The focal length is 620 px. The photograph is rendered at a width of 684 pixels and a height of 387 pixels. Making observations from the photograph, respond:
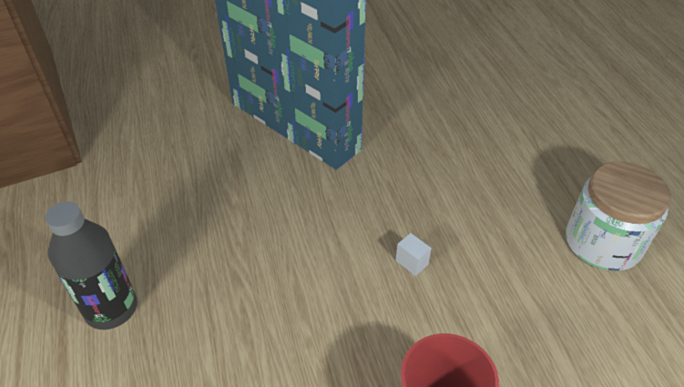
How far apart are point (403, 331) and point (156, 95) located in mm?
522

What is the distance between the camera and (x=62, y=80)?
0.941 meters

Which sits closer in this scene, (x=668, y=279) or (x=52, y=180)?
(x=668, y=279)

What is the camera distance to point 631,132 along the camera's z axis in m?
0.860

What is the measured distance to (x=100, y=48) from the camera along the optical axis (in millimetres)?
997

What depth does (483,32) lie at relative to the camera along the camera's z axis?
3.368 ft

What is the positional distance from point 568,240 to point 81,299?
534mm

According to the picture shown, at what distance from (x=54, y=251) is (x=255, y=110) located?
37.1 cm

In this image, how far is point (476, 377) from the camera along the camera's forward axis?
0.558m

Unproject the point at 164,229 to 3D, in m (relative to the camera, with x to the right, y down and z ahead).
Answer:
(-0.214, 0.043, 0.744)

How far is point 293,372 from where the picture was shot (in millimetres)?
619

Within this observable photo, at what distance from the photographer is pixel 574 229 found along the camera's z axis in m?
0.702

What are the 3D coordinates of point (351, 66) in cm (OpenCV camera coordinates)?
(1.0, -14.6, 71.4)

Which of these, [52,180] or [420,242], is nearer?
[420,242]

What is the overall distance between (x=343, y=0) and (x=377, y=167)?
0.800 ft

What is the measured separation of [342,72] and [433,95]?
0.248m

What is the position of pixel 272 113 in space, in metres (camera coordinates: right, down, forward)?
(-0.094, -0.109, 0.839)

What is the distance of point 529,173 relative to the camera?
80.6cm

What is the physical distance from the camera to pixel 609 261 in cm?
68.5

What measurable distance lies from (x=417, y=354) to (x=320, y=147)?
0.338 m
